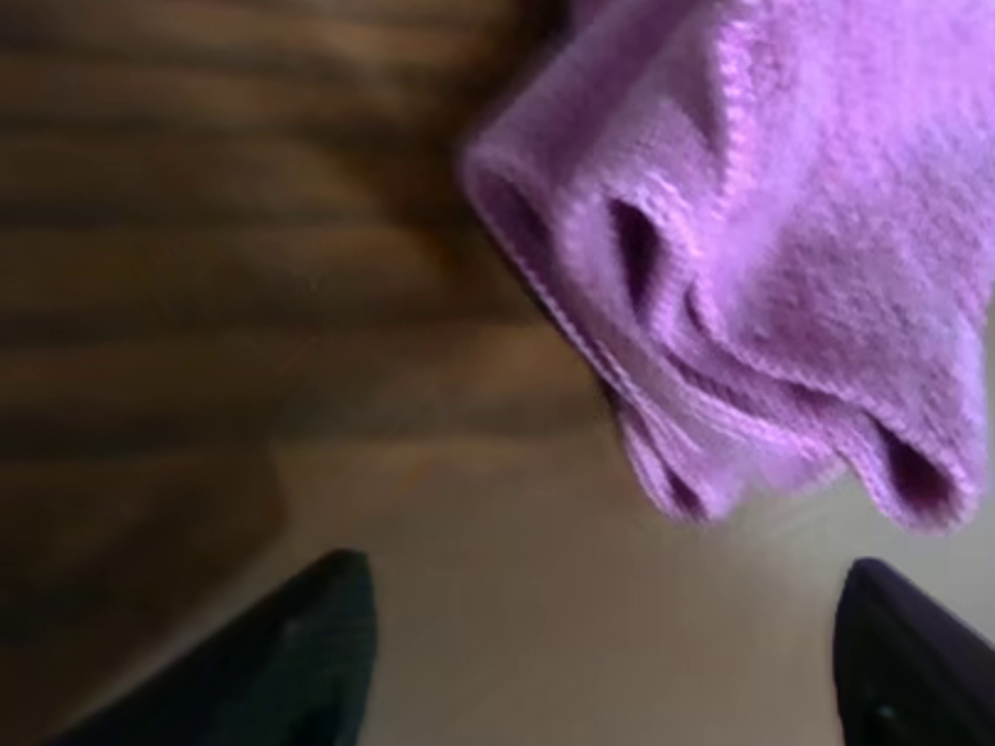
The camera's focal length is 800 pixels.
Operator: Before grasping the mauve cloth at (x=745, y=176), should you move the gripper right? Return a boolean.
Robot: true
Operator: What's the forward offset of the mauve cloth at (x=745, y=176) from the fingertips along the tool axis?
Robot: The mauve cloth at (x=745, y=176) is 3.9 centimetres ahead.
